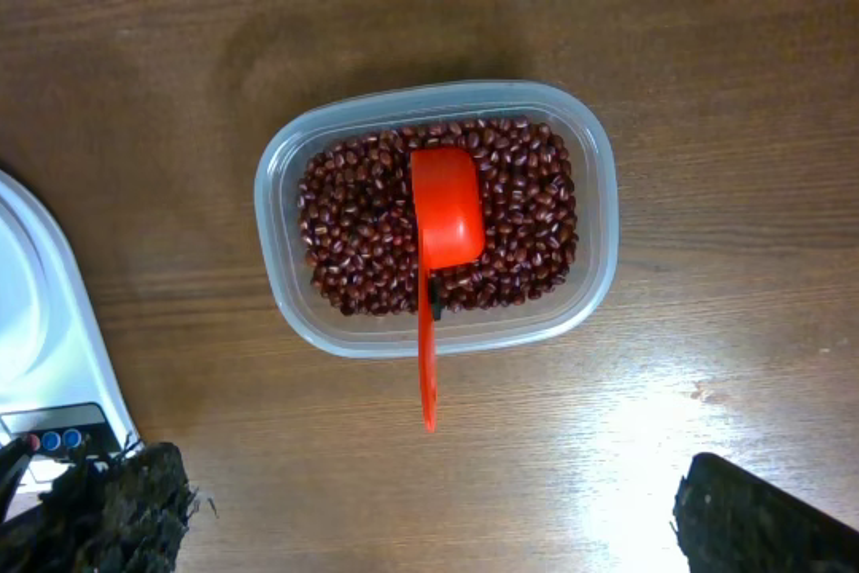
aligned with the scoop seen at x=446, y=185 within 3 cm?
1) Yes 2) No
1) Yes
The white digital scale seen at x=24, y=376 — how far ahead of the fingertips along the approach axis?
1) 37.0 cm 2) 73.4 cm 3) 18.6 cm
3) 18.6 cm
What's the remaining forward stroke to the scoop seen at x=446, y=185?
1) 26.7 cm 2) 15.8 cm 3) 45.0 cm
2) 15.8 cm
With respect to the gripper, is the white digital scale seen at x=24, y=376 located on the left or on the right?
1) right 2) left
2) left
